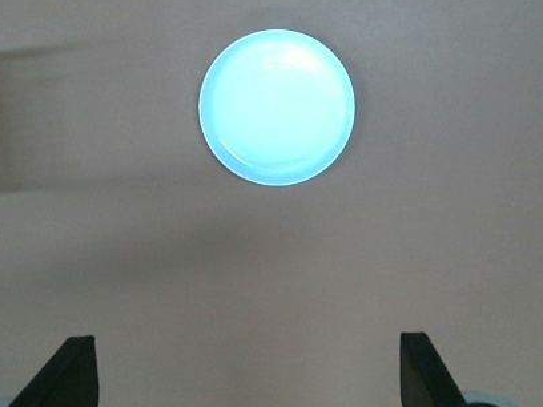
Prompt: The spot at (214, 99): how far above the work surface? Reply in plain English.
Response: Its height is 0.0 in.

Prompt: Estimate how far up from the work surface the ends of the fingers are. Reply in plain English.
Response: The drop is 18.6 in.

